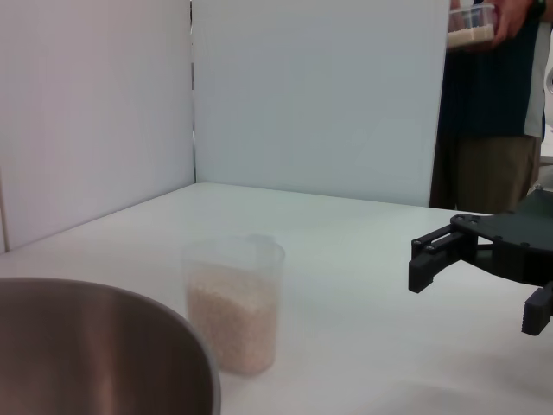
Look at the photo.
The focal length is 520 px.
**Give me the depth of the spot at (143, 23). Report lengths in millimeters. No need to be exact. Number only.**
756

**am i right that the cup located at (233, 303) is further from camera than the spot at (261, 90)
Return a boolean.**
False

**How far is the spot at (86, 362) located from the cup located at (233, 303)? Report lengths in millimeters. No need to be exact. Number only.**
91

